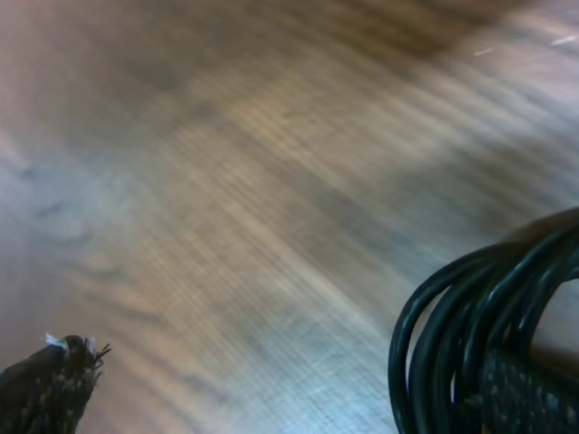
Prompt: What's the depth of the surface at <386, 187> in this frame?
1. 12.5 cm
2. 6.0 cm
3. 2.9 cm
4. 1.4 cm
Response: 1

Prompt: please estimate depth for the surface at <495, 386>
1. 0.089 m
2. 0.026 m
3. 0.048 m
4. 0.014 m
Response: 1

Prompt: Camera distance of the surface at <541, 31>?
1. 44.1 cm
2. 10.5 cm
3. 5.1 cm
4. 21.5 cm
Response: 2

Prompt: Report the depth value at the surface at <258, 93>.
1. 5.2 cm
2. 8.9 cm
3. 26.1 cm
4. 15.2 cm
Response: 4

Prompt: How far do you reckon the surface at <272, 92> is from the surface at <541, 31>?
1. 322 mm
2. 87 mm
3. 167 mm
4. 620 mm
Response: 2

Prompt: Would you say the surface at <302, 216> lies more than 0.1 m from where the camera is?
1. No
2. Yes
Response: 2

